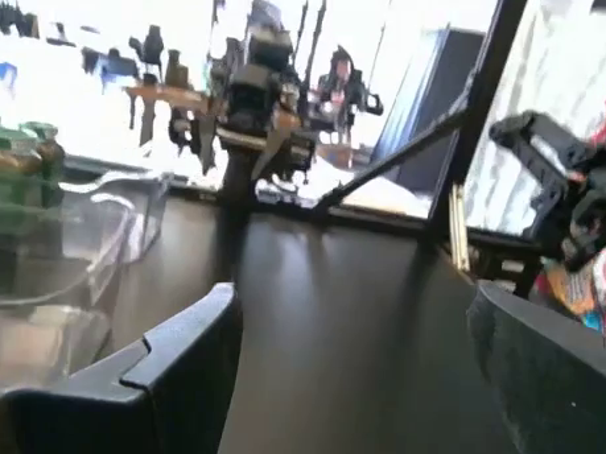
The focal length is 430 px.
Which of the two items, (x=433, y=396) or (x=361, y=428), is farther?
(x=433, y=396)

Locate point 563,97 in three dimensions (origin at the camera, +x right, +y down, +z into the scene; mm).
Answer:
(1535, -767, 2464)

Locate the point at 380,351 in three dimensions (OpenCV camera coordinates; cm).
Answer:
(7.3, 11.6, 39.4)

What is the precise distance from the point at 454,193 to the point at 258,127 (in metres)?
0.367

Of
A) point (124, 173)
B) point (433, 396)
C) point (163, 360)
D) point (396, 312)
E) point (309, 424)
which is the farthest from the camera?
point (124, 173)

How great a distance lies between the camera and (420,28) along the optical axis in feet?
9.735

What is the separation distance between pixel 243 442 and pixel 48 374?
14.4 cm

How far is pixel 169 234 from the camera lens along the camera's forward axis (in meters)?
0.511

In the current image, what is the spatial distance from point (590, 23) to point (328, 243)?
8.572 feet

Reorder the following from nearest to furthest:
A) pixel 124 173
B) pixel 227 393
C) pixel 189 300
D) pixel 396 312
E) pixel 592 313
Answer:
1. pixel 227 393
2. pixel 189 300
3. pixel 396 312
4. pixel 124 173
5. pixel 592 313

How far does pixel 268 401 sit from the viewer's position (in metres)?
0.316

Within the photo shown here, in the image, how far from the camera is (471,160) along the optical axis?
0.709 metres

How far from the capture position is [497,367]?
9.0 centimetres

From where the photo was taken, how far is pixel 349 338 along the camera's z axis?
40.3cm

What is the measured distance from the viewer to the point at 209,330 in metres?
0.079

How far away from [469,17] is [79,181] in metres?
3.018

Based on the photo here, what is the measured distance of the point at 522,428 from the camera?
0.082m

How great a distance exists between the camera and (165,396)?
6.3cm

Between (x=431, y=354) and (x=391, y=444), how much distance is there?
12.3 cm

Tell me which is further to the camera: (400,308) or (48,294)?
(400,308)

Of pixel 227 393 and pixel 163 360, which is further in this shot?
pixel 227 393

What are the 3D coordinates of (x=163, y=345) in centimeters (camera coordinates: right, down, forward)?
(-2.3, 2.0, 7.2)
